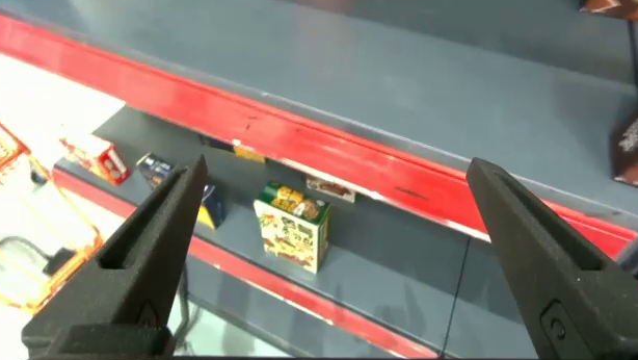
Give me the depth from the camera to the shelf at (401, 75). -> Roughly 11.2 inches from the viewpoint.
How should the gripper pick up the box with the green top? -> Grip it gently by its opposite sides so the box isn't crushed, and keep clear of the shelf above.
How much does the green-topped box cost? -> Can't tell from the photo.
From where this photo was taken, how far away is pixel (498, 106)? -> Around 10.5 inches.
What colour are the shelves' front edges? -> The front edges of the shelves are red.
